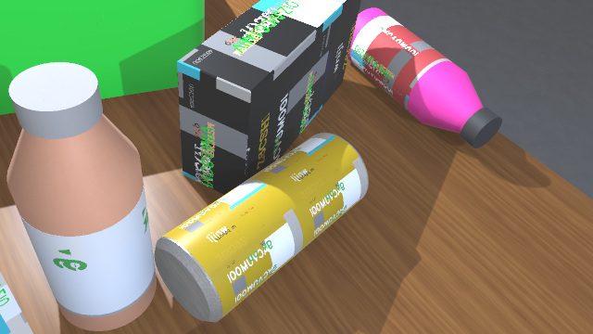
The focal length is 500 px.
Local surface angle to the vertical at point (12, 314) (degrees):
0°
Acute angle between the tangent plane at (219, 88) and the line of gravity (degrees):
0°
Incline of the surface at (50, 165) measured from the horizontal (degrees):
64°
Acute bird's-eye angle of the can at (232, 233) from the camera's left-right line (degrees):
48°
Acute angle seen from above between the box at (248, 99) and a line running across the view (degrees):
63°
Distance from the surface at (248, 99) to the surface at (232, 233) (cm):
7 cm
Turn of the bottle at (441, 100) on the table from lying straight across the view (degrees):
56°
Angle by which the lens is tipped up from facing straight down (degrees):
45°
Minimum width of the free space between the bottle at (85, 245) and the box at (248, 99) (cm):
7 cm
